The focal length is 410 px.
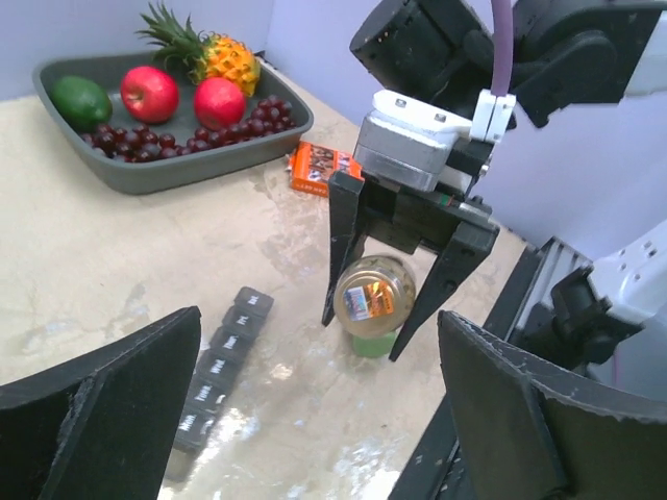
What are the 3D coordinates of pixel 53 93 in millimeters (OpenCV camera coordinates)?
(-374, -209, 524)

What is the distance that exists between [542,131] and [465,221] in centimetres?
55.2

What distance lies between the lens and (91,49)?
2.006ft

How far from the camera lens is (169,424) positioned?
0.120 metres

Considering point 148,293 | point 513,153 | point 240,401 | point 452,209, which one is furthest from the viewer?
point 513,153

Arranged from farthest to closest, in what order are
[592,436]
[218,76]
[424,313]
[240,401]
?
[218,76]
[240,401]
[424,313]
[592,436]

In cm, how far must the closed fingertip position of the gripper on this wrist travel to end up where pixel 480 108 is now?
11.3

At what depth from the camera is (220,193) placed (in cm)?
57.2

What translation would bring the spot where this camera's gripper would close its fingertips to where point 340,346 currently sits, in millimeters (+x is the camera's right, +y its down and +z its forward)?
(8, 84, 325)

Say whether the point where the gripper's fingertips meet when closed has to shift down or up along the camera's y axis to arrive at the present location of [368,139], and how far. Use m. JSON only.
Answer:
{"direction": "up", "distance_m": 0.076}

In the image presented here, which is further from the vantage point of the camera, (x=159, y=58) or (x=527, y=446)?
(x=159, y=58)

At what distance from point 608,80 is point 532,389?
0.243 meters

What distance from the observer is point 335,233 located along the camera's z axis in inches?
10.58

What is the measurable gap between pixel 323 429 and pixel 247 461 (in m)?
0.079

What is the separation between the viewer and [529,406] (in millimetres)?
80

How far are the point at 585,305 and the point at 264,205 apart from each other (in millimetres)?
423

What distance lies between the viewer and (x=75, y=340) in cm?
38.5

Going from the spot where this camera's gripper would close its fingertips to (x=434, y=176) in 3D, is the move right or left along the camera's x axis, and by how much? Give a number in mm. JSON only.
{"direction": "right", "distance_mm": 50}

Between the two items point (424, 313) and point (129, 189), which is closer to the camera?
point (424, 313)

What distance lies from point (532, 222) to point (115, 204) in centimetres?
68.8

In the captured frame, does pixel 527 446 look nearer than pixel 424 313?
Yes

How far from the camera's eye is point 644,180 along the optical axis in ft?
2.052

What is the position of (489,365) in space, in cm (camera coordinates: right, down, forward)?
(3.7, 2.8, 10.0)

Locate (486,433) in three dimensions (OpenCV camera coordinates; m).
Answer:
(0.037, 0.046, 0.102)

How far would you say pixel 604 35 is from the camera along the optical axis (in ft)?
0.739

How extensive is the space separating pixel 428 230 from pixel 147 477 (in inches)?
7.83

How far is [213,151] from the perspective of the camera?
52.8cm
